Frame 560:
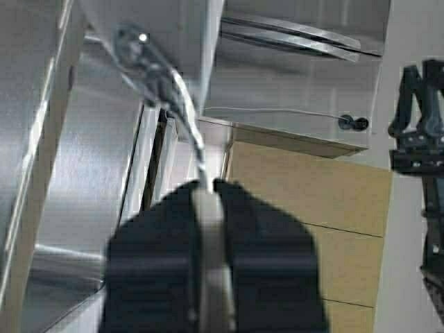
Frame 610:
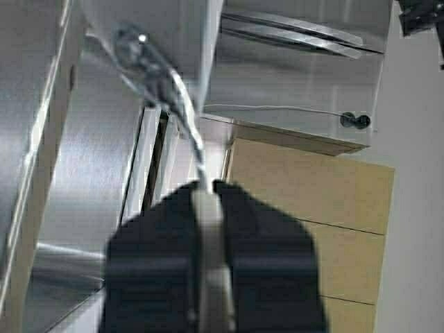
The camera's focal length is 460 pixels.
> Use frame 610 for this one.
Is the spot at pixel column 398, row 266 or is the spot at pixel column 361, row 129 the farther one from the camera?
the spot at pixel column 398, row 266
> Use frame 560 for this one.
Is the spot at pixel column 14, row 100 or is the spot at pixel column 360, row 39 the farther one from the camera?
the spot at pixel column 360, row 39
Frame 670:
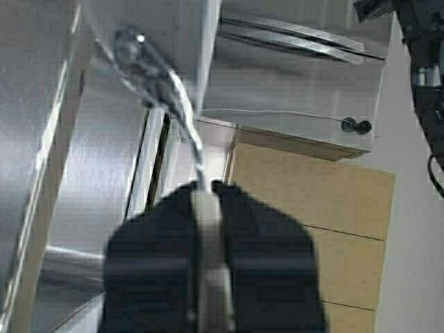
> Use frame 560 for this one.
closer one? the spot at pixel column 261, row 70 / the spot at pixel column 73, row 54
the spot at pixel column 73, row 54
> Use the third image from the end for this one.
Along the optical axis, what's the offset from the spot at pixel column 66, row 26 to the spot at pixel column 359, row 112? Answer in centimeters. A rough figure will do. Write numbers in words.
one hundred eighty-seven centimetres
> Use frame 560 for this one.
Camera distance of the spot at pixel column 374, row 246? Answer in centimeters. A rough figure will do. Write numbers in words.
two hundred sixty-one centimetres
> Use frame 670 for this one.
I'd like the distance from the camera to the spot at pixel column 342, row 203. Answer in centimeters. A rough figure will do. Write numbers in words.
two hundred sixty-two centimetres
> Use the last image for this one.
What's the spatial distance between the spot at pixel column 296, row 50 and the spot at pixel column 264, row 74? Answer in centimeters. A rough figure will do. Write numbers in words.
twenty centimetres
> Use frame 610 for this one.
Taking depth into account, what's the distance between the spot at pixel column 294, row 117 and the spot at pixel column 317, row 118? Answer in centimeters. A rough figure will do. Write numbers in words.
eleven centimetres
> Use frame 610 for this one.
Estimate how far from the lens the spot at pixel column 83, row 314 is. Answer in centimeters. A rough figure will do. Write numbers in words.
fifty-two centimetres
